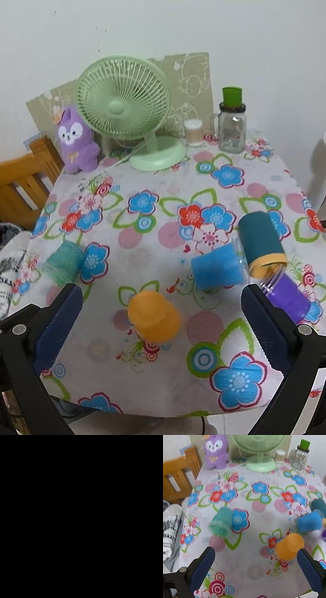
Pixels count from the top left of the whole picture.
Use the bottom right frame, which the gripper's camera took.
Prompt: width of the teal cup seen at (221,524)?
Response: 6.0 centimetres

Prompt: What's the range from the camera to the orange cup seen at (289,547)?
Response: 23.4 centimetres

